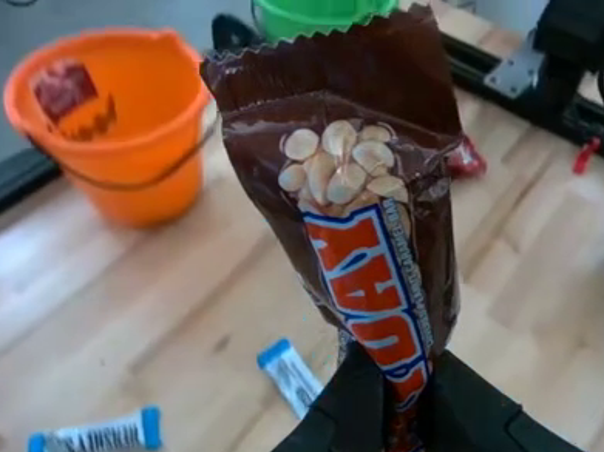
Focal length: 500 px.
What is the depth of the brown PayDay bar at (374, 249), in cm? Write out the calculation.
True size ≈ 6.3 cm
Opposite edges: (315, 36), (418, 402)
Size in the image = sqrt((418 - 315)^2 + (402 - 36)^2) = 380 px
Depth = focal length * true size / size in the image = 500 * 6.3 / 380 = 8.3 cm
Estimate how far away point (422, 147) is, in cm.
7.7
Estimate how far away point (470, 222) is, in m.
0.549
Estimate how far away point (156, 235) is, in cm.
50.6
